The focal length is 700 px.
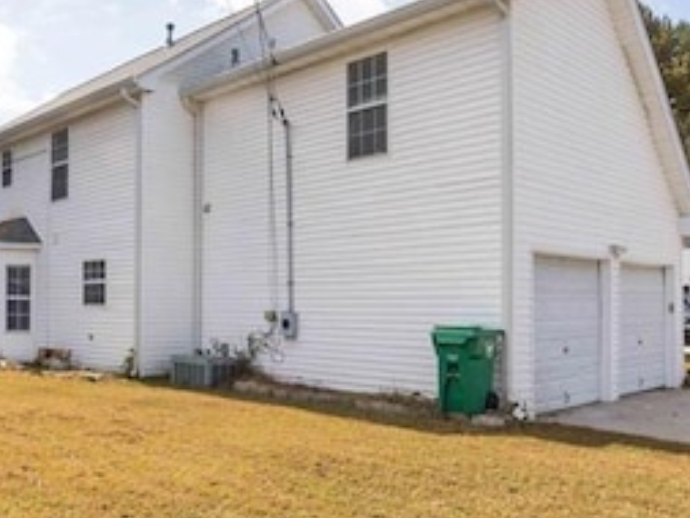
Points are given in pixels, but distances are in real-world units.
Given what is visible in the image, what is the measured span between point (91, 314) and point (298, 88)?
248 inches

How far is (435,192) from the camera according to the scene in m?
10.3

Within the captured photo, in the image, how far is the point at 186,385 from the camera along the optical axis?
470 inches

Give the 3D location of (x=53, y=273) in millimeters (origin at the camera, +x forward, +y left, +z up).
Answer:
(14979, 6676, -352)

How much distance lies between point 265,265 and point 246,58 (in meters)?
5.92

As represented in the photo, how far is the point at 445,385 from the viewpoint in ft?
30.8

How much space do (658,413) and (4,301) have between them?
12889mm

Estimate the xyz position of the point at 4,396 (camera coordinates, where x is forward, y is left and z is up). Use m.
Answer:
(9.61, 5.11, -2.05)

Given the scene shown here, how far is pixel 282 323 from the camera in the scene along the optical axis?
11832 millimetres

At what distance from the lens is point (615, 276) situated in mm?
12006

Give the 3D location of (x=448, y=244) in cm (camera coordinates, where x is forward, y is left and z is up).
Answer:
(1010, -132, 17)

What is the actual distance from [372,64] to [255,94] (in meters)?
2.74

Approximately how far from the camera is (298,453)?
6.78 metres

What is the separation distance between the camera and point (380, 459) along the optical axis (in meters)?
6.74

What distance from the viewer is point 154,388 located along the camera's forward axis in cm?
1143

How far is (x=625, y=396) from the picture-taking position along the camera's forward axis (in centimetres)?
1219
